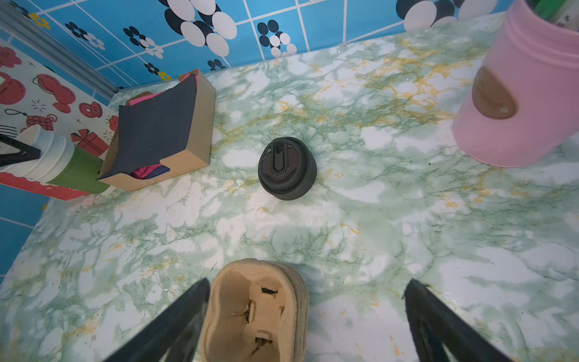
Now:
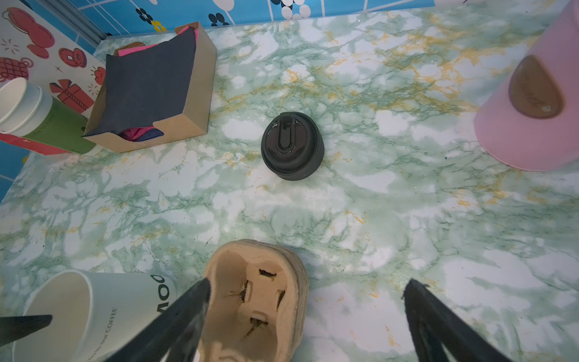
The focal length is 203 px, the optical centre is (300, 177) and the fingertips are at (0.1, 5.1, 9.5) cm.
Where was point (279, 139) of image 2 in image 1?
[274, 163]
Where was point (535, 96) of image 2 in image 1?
[493, 100]
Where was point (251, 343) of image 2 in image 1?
[255, 360]
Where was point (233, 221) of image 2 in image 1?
[236, 245]
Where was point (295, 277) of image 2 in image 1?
[293, 289]
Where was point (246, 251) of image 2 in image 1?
[247, 269]
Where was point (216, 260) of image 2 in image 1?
[220, 281]
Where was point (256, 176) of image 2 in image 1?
[256, 199]
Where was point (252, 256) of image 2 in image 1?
[252, 273]
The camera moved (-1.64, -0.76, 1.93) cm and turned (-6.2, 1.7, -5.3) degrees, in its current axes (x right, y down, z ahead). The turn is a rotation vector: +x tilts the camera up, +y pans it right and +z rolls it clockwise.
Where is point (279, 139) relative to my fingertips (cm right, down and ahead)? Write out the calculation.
In image 1: (274, 163)
Lens distortion: small
Corrected for the turn = (274, 163) rotated by (6.2, -1.7, 5.3) degrees = (270, 138)
Disparity in x = 270 − 279 = -9 px, too small to triangulate
Depth ≈ 28.1 cm
Right of the camera ≈ -2.9 cm
Down from the camera ≈ -4.9 cm
From the fingertips = (right, down, depth) − fingertips = (-2.9, -4.9, 28.1) − (0.1, 5.1, 9.5) = (-3.0, -10.0, 18.6) cm
Would the fingertips close on that exact spot? no
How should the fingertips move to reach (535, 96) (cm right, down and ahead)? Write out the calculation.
In image 1: (493, 100)
Lens distortion: small
Corrected for the turn = (493, 100) rotated by (6.2, -1.7, 5.3) degrees = (497, 95)
Disparity in x = 497 − 535 = -38 px
Pixels from centre = 497 − 300 = 197 px
Depth = (focal length × move right − pixels from centre × move ahead) ÷ disparity = (203 × (-1.64) − 197 × 1.93) ÷ (-38) = (-332.92 − 380.21) ÷ (-38) = -713.13 ÷ (-38) = 18.8 cm
Right of the camera ≈ 21.9 cm
Down from the camera ≈ -7.1 cm
From the fingertips = (right, down, depth) − fingertips = (21.9, -7.1, 18.8) − (0.1, 5.1, 9.5) = (21.8, -12.2, 9.3) cm
Would the fingertips close on that exact spot? no
